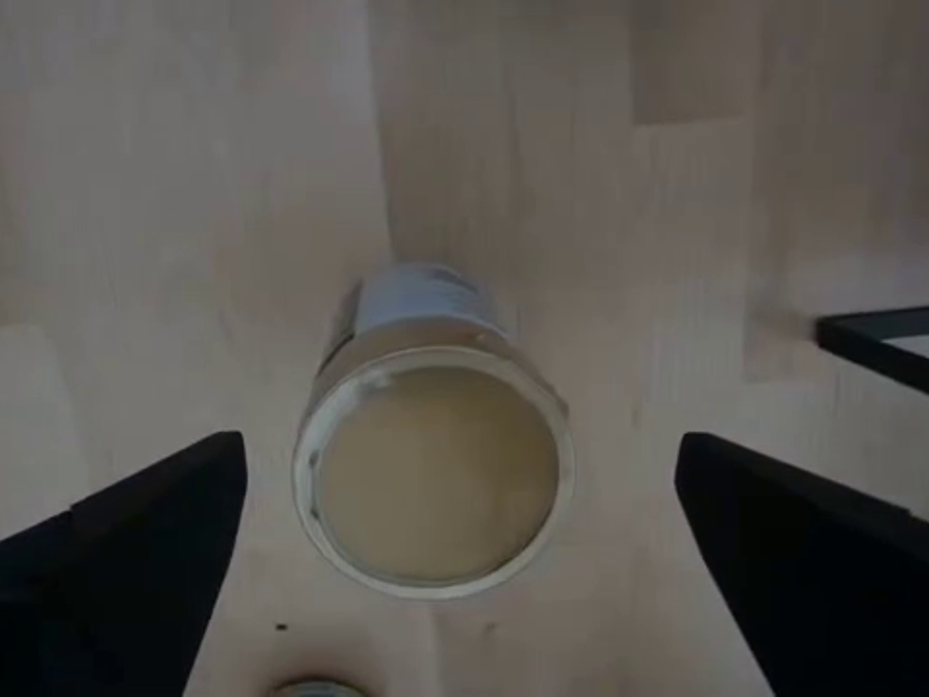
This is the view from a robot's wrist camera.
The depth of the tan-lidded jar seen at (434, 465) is 5 inches.
